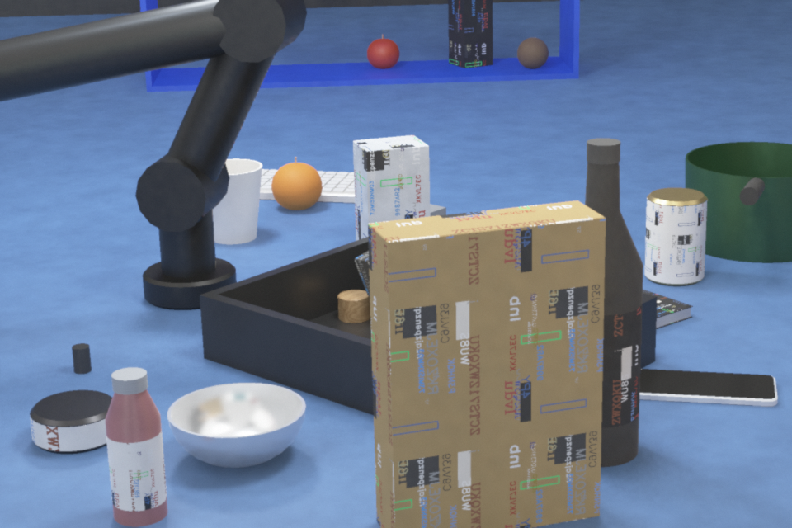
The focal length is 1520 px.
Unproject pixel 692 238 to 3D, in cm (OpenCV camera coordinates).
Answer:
(36.6, -3.1, 187.9)

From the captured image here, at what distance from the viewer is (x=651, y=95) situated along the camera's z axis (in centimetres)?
300.4

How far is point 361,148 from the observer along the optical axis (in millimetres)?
1958

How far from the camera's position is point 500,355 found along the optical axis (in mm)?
1247

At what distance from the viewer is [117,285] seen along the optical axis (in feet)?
6.409

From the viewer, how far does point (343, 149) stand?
8.629 feet

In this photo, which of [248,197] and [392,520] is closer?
[392,520]

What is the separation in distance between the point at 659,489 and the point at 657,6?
2.925 meters

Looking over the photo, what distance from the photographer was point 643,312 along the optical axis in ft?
5.326

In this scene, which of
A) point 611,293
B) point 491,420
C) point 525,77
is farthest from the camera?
point 525,77

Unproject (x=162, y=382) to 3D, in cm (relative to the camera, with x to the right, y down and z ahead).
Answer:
(-25.1, 12.7, 163.8)

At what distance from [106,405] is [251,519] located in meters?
0.240

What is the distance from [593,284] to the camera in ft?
4.111

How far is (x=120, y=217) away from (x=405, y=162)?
0.521 m

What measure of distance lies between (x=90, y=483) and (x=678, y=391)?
0.597m

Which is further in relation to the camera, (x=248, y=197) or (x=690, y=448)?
(x=248, y=197)

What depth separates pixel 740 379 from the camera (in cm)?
158.6
